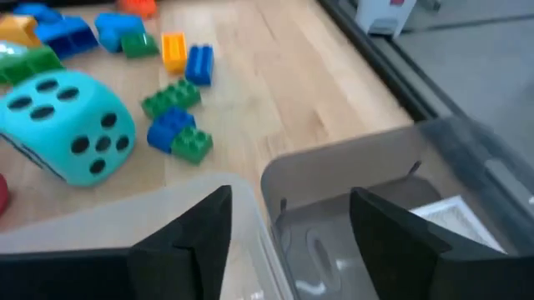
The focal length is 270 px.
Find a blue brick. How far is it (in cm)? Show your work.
Pixel: (198, 69)
Edge pixels: (187, 63), (213, 66)
Span in pixels = √((213 − 187)² + (66 − 63)²) = 26 px
Real span ≈ 3.4 cm
Depth = focal length × real span ÷ span in pixels = 270 × 3.4 ÷ 26 = 35.3 cm
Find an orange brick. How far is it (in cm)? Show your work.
Pixel: (173, 40)
Edge pixels: (162, 52), (186, 52)
Span in pixels = 186 − 162 = 24 px
Real span ≈ 3.3 cm
Depth = focal length × real span ÷ span in pixels = 270 × 3.3 ÷ 24 = 37.1 cm
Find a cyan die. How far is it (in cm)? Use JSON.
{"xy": [68, 125], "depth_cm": 21.2}
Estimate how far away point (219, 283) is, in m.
0.086
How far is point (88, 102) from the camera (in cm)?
22.5
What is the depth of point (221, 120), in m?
0.325
